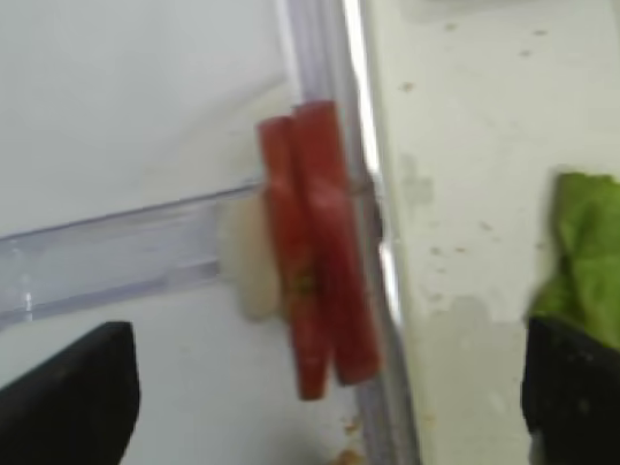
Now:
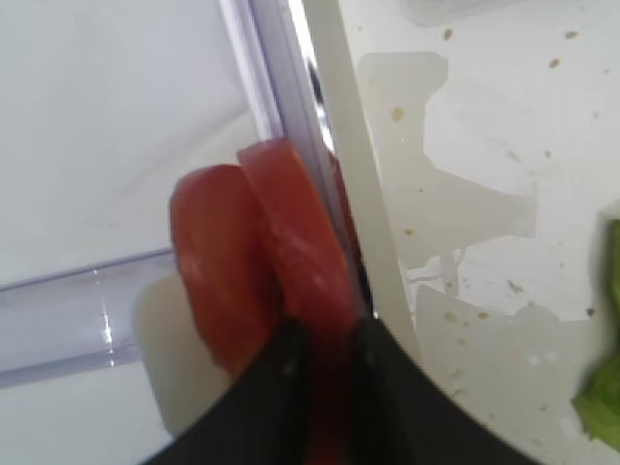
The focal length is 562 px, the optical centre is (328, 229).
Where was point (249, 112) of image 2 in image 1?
[287, 82]
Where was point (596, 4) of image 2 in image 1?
[554, 13]
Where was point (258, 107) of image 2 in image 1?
[296, 74]
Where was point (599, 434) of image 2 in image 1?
hidden
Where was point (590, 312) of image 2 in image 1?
[539, 247]
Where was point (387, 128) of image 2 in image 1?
[397, 96]
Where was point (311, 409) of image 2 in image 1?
moved
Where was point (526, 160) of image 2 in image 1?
[499, 127]
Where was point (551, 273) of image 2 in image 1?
[513, 215]
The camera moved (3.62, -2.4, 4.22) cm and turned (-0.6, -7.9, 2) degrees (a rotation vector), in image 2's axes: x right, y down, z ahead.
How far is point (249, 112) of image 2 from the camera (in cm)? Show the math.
Same point in image 1: (287, 82)
Lens distortion: small
Without the rotation = (287, 82) rotated by (0.6, 7.9, -2) degrees = (359, 76)
Disparity in x = 359 - 249 = 110 px
Pixels from centre = 359 - 328 = 31 px
Depth = (focal length * move right - pixels from centre * move ahead) / disparity = (562 * 3.62 - 31 * 4.22) / 110 = (2034.44 - 130.82) / 110 = 1903.62 / 110 = 17.3 cm
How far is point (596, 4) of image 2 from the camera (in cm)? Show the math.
Same point in image 1: (554, 13)
Lens distortion: small
Without the rotation = (554, 13) rotated by (0.6, 7.9, -2) degrees = (643, -19)
Disparity in x = 643 - 596 = 47 px
Pixels from centre = 643 - 328 = 315 px
Depth = (focal length * move right - pixels from centre * move ahead) / disparity = (562 * 3.62 - 315 * 4.22) / 47 = (2034.44 - 1329.3) / 47 = 705.14 / 47 = 15.0 cm
